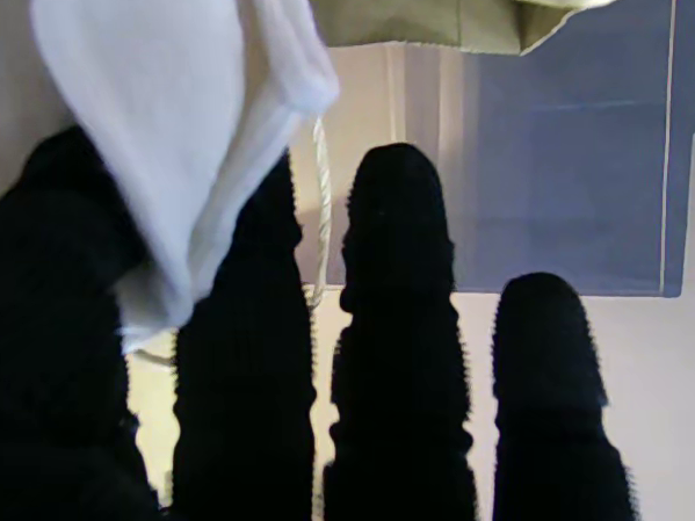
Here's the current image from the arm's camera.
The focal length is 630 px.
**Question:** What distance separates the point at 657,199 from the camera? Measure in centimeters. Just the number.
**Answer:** 55.8

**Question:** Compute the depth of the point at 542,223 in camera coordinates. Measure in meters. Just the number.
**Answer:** 0.551

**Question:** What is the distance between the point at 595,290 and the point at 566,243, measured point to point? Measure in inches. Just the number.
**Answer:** 1.9

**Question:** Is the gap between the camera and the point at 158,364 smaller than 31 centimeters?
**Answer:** nope

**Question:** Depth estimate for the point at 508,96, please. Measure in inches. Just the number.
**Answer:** 21.1

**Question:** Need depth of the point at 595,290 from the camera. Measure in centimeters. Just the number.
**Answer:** 56.3

